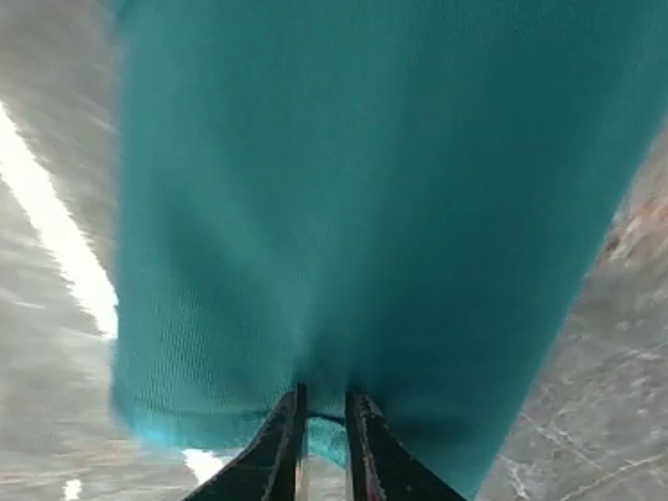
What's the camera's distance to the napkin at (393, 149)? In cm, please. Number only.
12.2
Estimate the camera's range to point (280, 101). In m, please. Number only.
0.121
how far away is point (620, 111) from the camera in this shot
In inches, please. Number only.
4.5
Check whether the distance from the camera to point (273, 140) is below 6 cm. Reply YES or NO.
NO.
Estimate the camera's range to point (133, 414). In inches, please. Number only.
6.6
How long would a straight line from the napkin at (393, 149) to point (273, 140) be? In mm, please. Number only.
21
